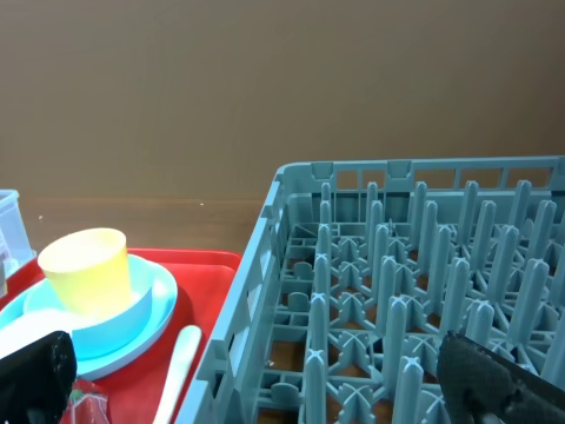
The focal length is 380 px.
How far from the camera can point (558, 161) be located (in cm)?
45.5

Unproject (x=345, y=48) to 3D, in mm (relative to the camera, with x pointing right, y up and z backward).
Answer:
(91, 238, -562)

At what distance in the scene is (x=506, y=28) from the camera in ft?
1.743

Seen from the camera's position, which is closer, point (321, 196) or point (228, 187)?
point (321, 196)

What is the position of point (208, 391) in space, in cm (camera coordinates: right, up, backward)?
(-3.8, -9.3, -19.6)

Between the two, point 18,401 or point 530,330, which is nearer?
point 18,401

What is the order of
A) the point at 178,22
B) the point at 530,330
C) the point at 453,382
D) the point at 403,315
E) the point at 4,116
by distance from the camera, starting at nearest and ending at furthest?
the point at 453,382 → the point at 403,315 → the point at 530,330 → the point at 178,22 → the point at 4,116

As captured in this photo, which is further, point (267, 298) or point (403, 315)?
point (267, 298)

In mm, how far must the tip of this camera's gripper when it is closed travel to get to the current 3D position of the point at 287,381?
219

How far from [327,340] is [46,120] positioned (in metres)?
0.638

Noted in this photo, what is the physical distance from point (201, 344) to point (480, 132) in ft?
1.656

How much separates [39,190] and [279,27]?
55.9 centimetres

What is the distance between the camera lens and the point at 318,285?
377 mm

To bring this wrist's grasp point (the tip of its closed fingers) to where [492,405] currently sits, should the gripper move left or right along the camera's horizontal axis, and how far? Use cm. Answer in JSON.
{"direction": "right", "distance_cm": 4.8}

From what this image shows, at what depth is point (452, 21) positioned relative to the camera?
1.749 ft

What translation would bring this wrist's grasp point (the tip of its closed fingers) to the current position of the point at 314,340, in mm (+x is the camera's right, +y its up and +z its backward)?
(33, -72, -224)

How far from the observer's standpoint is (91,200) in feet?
2.309

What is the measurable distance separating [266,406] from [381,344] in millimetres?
112

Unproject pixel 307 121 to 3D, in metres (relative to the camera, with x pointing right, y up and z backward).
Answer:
(0.039, 0.143, -0.614)

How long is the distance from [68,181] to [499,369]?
0.789 m

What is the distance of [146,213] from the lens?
0.639m

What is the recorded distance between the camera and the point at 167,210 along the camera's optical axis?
0.644 m

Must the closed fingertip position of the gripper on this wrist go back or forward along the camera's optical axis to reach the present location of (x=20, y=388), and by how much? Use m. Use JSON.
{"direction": "back", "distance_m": 0.025}

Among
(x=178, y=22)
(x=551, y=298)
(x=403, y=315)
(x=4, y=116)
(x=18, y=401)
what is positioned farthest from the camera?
(x=4, y=116)

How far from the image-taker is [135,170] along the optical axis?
685 millimetres

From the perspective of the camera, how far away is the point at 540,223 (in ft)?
1.277

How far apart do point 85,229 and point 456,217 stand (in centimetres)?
54.7
